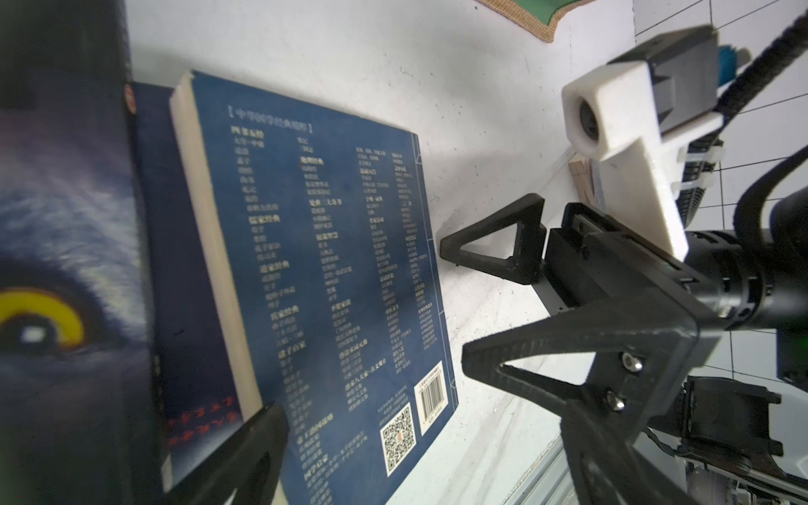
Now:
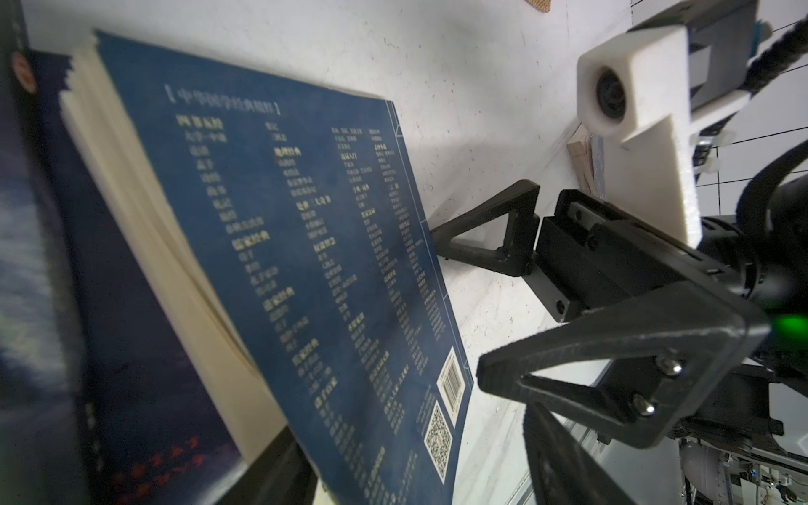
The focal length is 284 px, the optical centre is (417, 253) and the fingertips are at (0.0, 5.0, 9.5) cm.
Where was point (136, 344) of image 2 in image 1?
[190, 314]
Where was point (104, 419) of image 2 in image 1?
[164, 372]
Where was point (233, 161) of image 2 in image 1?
[265, 162]
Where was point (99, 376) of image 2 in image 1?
[162, 337]
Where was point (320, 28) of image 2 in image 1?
[346, 60]
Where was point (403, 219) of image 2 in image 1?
[410, 232]
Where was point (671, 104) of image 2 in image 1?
[641, 129]
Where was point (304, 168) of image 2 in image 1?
[323, 175]
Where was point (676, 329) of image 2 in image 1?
[631, 327]
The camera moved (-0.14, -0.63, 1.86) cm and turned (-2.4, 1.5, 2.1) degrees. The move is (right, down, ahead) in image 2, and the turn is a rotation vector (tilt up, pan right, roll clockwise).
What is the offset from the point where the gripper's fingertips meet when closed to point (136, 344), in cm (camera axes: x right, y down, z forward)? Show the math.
In image 1: (190, 314)
Lens distortion: small
With the camera's turn undone = (190, 314) rotated by (2.4, -1.5, -2.1) degrees = (182, 311)
Parallax in x = 182 - 136 = 46 px
Pixels from centre = 182 - 417 = -235 px
Depth = (focal length * move right - pixels from centre * move ahead) / parallax = (284 * (-0.14) - (-235) * 1.86) / 46 = (-39.76 - (-437.1)) / 46 = 397.34 / 46 = 8.6 cm
Right of the camera ≈ -8.6 cm
Down from the camera ≈ 2.6 cm
From the fingertips = (right, down, depth) - fingertips = (-8.6, 2.6, 8.6) - (0.0, 5.0, 9.5) = (-8.6, -2.4, -0.9) cm
Is that point where the fingertips would close? no
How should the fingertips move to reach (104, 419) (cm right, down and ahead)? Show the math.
In image 1: (164, 372)
Lens distortion: small
With the camera's turn undone = (164, 372) rotated by (2.4, -1.5, -2.1) degrees = (159, 370)
Parallax in x = 159 - 104 = 55 px
Pixels from centre = 159 - 417 = -258 px
Depth = (focal length * move right - pixels from centre * move ahead) / parallax = (284 * (-0.14) - (-258) * 1.86) / 55 = (-39.76 - (-479.88)) / 55 = 440.12 / 55 = 8.0 cm
Right of the camera ≈ -8.8 cm
Down from the camera ≈ 4.4 cm
From the fingertips = (right, down, depth) - fingertips = (-8.8, 4.4, 8.0) - (0.0, 5.0, 9.5) = (-8.8, -0.6, -1.5) cm
Is that point where the fingertips would close? no
